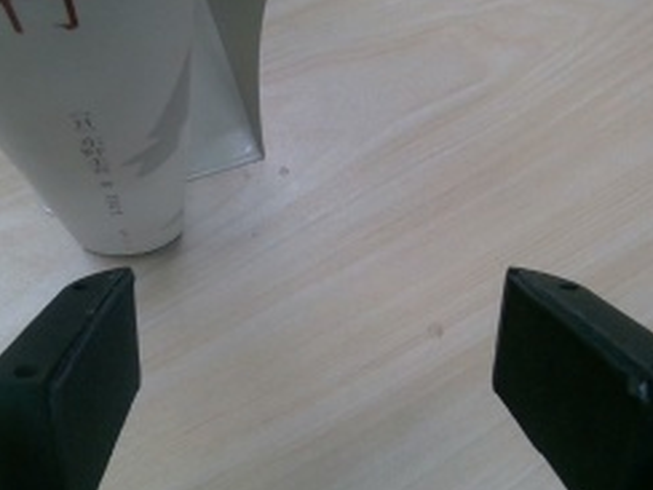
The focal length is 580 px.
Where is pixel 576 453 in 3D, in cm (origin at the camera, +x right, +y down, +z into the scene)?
(3.4, 2.9, 8.3)

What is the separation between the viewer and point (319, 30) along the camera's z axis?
242mm

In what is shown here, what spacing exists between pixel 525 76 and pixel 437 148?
5.5 centimetres

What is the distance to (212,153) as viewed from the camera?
0.720ft

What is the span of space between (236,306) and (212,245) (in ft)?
0.080

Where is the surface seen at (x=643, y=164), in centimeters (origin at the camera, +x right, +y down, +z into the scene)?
(13.7, -3.5, 27.0)

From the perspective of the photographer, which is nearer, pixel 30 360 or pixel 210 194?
pixel 30 360

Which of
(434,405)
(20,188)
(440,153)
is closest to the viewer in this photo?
(20,188)

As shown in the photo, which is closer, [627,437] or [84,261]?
[627,437]

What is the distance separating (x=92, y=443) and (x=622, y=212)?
0.246m

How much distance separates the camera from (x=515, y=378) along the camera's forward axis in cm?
10.0

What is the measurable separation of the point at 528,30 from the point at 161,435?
0.747ft

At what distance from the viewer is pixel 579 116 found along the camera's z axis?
10.49 inches

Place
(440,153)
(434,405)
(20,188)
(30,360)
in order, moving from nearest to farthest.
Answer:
(30,360)
(20,188)
(434,405)
(440,153)

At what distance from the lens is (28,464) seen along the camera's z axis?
0.065 m

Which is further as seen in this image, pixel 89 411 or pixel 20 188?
pixel 20 188

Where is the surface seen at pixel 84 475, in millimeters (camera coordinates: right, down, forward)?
(-32, 31, 73)

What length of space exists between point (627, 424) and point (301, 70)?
193 mm

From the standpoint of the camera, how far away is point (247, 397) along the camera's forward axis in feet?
0.670

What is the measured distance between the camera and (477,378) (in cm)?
22.9

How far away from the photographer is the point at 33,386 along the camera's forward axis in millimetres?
63

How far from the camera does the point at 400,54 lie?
24.9cm

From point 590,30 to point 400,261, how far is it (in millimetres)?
143
